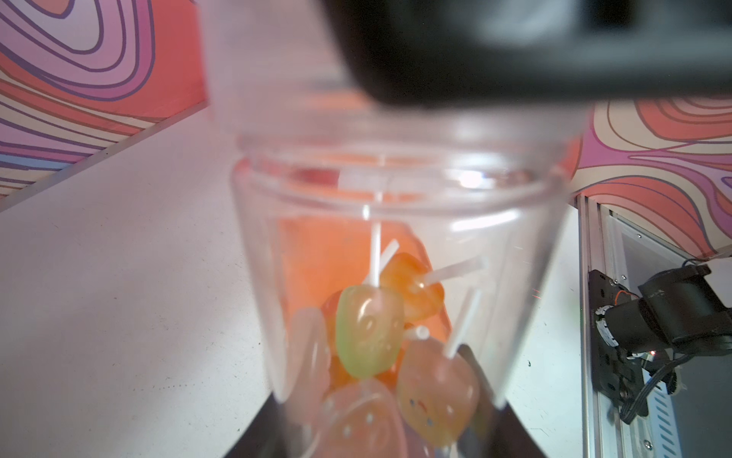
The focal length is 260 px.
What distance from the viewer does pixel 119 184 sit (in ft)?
1.100

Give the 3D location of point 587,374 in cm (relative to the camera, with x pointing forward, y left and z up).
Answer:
(35.3, -30.3, -19.3)

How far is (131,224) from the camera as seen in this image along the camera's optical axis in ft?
1.022

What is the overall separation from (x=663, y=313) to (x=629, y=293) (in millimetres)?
149

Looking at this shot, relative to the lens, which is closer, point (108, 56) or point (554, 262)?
point (108, 56)

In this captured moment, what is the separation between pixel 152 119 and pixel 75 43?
119mm

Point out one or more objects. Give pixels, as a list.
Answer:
- candies (368, 333)

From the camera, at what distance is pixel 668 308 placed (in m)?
0.314

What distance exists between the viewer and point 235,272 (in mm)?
311

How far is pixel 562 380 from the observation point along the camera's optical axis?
1.118 feet

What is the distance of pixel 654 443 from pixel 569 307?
6.49 inches

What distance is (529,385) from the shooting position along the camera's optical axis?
1.070 ft

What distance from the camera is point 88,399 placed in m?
0.224

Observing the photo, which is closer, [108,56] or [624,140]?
[108,56]

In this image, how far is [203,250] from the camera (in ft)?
1.037

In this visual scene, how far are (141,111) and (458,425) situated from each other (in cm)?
54.4

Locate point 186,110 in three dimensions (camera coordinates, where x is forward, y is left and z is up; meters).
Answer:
(0.453, 0.321, 0.190)

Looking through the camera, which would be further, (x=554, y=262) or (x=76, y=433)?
(x=554, y=262)
